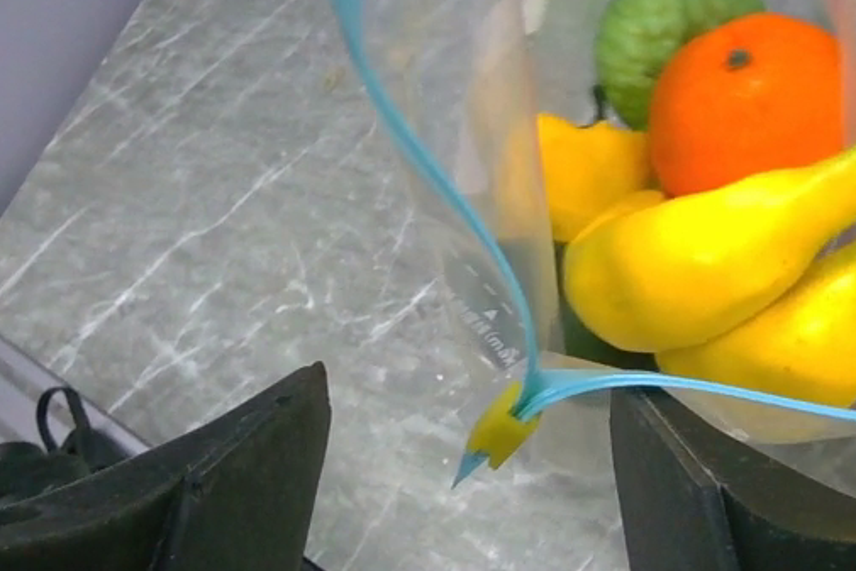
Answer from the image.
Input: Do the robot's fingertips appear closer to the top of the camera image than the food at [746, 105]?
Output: no
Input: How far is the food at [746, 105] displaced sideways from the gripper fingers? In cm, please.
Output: right by 8.2 cm
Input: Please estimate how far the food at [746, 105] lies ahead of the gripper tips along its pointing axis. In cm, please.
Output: 11.0 cm
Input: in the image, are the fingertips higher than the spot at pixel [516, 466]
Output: yes
